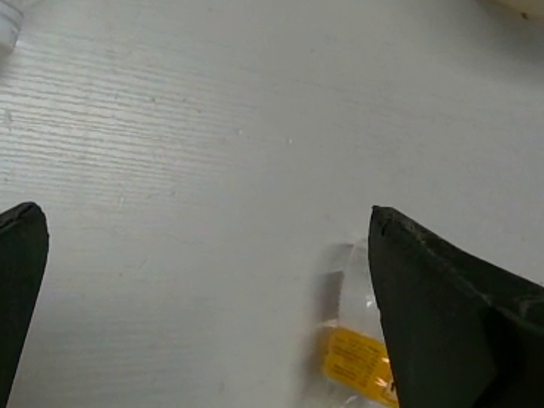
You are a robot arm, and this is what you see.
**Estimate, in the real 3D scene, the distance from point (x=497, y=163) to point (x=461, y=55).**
8.6 cm

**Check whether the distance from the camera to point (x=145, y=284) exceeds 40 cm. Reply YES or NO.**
NO

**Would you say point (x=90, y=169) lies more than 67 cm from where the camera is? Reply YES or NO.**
NO

